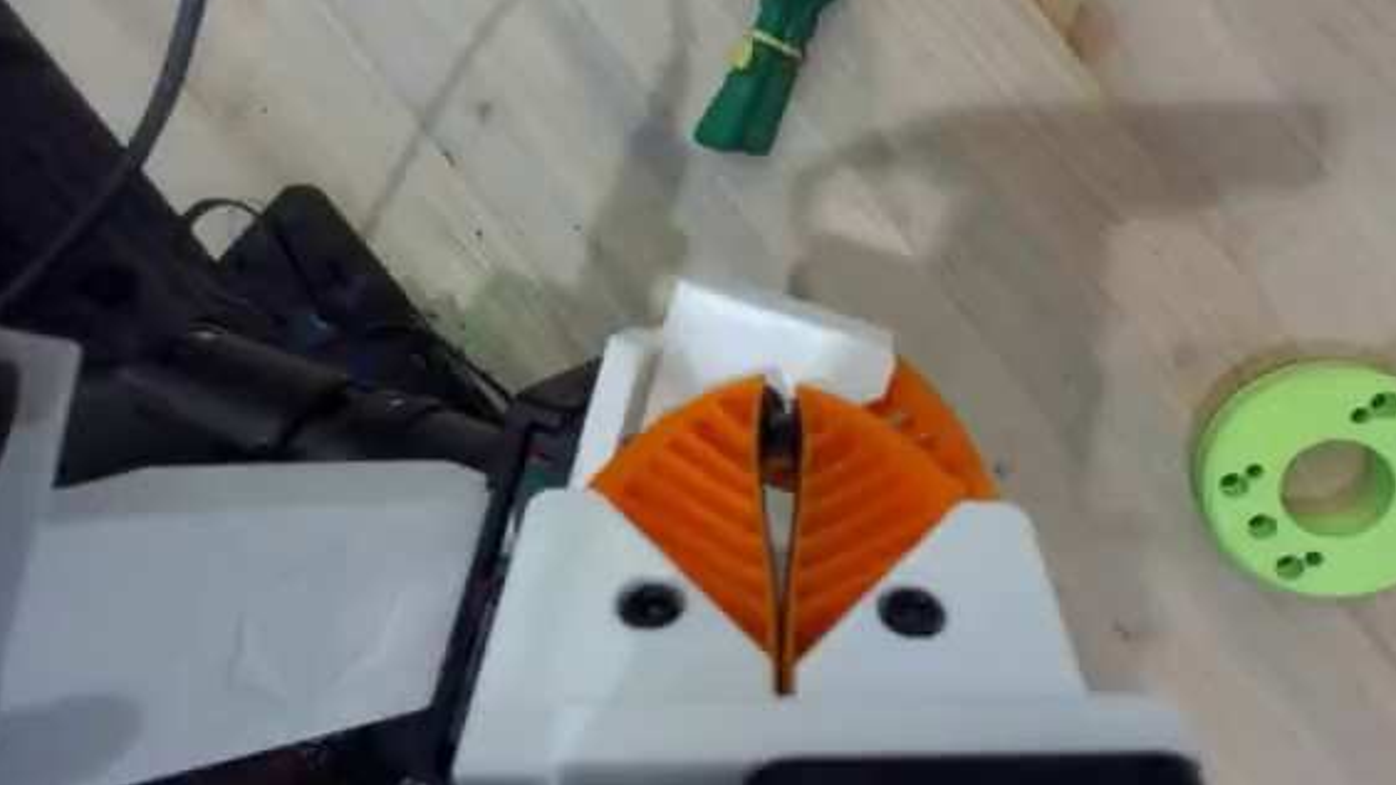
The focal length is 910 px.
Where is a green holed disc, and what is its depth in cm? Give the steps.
Position in the image: (1345, 550)
Edge pixels: (1332, 362), (1332, 595)
Size in pixels = 595 - 362 = 233 px
Real size ≈ 8.9 cm
Distance = focal length × real size / size in pixels = 910 × 8.9 / 233 = 34.8 cm
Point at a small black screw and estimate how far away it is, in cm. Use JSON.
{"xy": [909, 607], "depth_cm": 11.7}
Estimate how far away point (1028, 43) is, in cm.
34.4
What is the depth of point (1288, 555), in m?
0.348
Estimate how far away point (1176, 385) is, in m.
0.356
